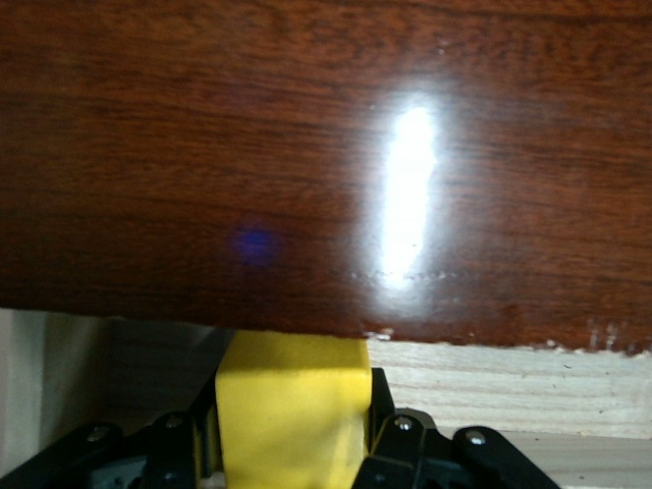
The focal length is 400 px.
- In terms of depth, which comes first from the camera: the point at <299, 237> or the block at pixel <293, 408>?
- the point at <299, 237>
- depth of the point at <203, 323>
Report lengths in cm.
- 8.9cm
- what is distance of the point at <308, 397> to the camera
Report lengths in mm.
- 129mm
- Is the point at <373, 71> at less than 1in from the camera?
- no
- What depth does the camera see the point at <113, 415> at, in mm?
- 172mm
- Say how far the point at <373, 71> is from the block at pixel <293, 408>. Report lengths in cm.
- 10.3cm
